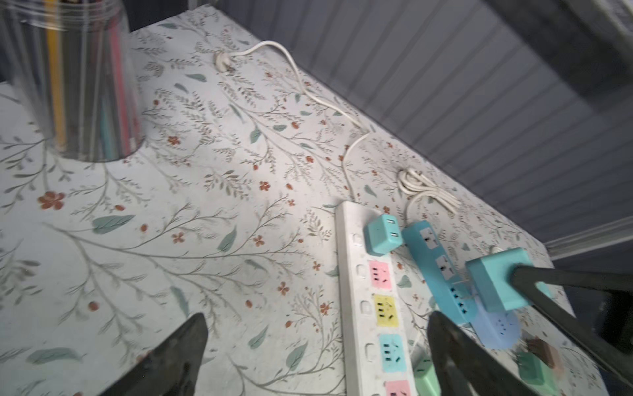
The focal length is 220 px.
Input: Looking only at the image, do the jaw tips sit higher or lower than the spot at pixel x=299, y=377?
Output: Higher.
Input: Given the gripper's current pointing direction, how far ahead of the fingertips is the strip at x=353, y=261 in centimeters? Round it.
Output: 16cm.
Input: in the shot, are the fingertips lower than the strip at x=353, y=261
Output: Yes.
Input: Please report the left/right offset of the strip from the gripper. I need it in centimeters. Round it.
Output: Right: 5cm.
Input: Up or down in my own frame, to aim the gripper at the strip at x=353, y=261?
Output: Down.
